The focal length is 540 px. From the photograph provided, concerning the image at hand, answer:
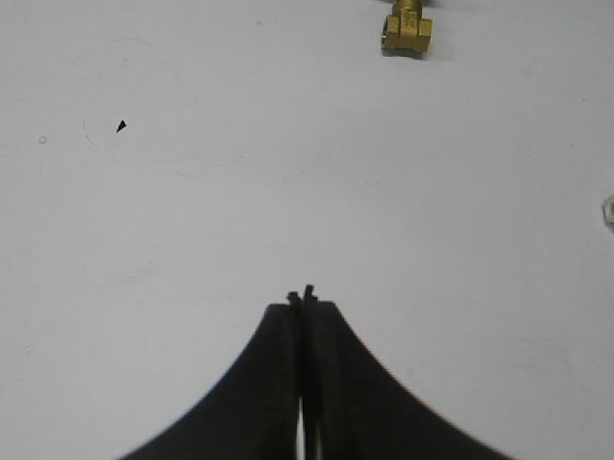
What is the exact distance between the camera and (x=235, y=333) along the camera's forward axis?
0.31m

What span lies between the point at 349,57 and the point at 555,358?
255 millimetres

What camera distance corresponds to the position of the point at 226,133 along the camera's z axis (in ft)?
1.23

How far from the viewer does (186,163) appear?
0.36 meters

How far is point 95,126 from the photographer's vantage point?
366 millimetres

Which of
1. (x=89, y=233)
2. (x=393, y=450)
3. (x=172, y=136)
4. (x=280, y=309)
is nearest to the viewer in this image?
(x=393, y=450)

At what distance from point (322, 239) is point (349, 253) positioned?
19 millimetres

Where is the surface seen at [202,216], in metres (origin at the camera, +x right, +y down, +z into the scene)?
(-0.067, -0.009, 0.344)

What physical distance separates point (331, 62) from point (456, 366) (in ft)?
0.78

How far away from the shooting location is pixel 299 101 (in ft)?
1.28

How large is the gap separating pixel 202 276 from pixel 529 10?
13.92 inches

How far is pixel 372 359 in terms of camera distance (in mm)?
96

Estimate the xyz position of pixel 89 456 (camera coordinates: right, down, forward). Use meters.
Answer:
(-0.111, 0.115, 0.278)

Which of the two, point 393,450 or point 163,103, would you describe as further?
point 163,103

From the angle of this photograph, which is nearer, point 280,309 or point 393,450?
point 393,450

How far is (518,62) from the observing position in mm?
427

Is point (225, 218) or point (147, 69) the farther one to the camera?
point (147, 69)

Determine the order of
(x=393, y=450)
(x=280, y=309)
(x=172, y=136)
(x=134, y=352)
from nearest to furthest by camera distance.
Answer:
1. (x=393, y=450)
2. (x=280, y=309)
3. (x=134, y=352)
4. (x=172, y=136)

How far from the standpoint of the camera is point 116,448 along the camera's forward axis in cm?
28.1

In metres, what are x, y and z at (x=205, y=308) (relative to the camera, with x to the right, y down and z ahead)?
(-0.060, 0.046, 0.318)

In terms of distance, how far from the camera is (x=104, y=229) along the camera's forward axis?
1.093 ft

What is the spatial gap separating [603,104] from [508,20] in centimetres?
10.3

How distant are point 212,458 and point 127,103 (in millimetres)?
353
